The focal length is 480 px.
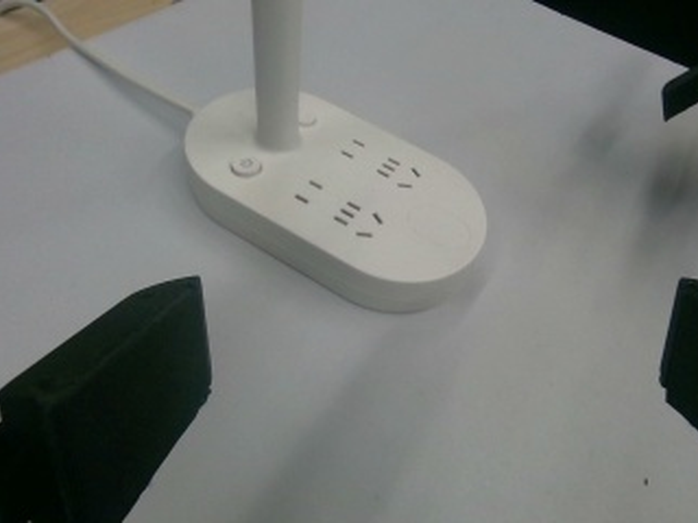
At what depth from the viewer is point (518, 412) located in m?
0.225

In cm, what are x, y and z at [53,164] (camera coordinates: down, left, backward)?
(-5.6, 16.8, -28.5)

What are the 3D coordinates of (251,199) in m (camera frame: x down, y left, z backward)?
(-0.031, 0.048, -0.245)

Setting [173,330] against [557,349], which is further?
[557,349]

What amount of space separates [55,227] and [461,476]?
0.781 ft

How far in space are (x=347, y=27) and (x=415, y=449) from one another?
35.0 centimetres

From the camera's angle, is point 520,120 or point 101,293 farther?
point 520,120

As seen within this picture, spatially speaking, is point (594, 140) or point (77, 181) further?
point (594, 140)

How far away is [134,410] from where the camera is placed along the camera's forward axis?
7.0 centimetres

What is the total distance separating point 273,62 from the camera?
223mm

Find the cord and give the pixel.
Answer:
(114, 70)

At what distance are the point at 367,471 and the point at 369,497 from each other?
1.0cm

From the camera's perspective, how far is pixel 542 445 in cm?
21.7

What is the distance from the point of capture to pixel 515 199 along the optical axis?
1.016 feet

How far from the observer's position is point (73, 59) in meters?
0.341

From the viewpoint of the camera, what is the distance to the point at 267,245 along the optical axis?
25.6 centimetres

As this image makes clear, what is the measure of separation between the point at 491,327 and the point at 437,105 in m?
0.190

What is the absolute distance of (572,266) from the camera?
0.281m
